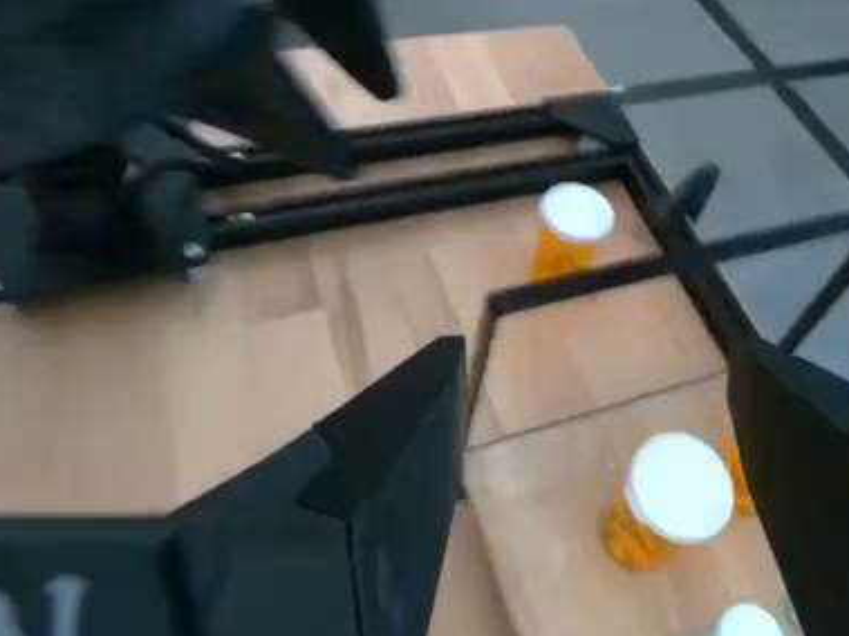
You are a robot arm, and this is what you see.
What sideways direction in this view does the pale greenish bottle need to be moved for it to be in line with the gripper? left
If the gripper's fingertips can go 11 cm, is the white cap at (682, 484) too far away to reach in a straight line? yes
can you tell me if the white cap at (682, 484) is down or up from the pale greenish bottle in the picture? up
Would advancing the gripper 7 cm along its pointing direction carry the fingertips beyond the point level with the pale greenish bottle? no
